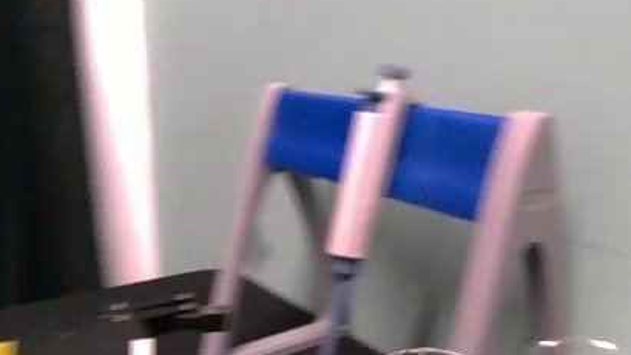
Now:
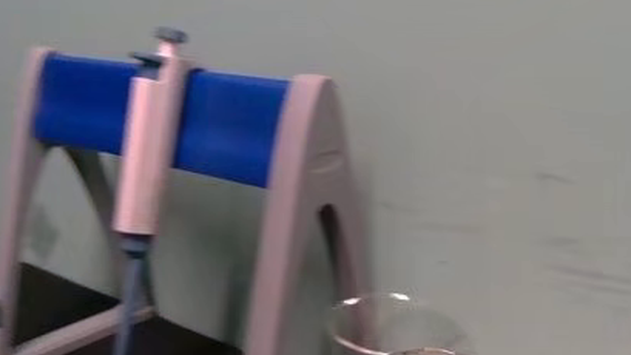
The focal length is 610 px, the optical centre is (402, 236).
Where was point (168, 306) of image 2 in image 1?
[362, 327]
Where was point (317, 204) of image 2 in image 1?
[524, 241]
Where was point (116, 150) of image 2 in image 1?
[335, 178]
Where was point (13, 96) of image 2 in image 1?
[246, 126]
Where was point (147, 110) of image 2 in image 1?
[367, 141]
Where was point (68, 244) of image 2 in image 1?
[279, 262]
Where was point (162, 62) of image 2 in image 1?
[384, 97]
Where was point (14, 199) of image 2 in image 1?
[244, 218]
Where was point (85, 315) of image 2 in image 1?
[287, 328]
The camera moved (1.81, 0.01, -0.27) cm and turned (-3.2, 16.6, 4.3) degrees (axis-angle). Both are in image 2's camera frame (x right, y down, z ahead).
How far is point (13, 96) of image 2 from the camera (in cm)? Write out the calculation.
Match in image 1: (246, 126)
Lens distortion: small
Without the rotation = (246, 126) rotated by (3.2, -16.6, -4.3) degrees = (22, 94)
Parallax in x = 22 - 13 = 9 px, too small to triangulate
Depth ~ 69.0 cm
